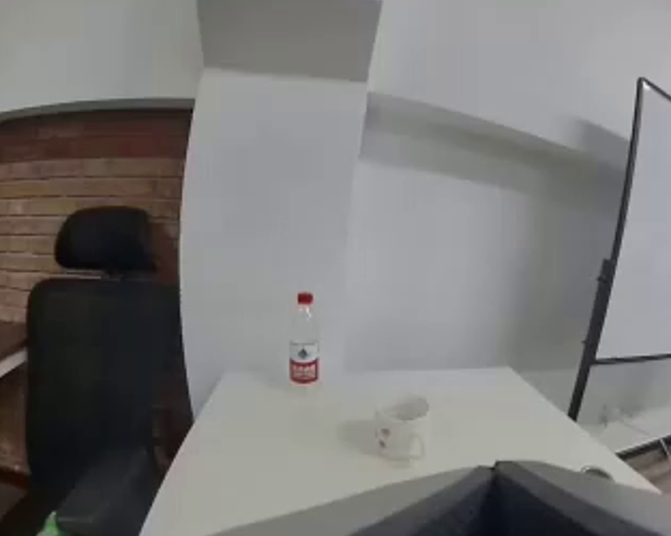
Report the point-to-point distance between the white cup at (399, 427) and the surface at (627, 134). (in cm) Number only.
115.2
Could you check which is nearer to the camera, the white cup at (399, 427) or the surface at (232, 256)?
white cup at (399, 427)
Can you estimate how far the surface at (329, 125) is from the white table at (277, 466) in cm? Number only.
68.6
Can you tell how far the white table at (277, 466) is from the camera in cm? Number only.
47.5
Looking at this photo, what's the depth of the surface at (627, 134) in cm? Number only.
75.6
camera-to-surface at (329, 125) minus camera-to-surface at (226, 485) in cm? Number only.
31.8
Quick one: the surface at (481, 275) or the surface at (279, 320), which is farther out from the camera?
surface at (481, 275)
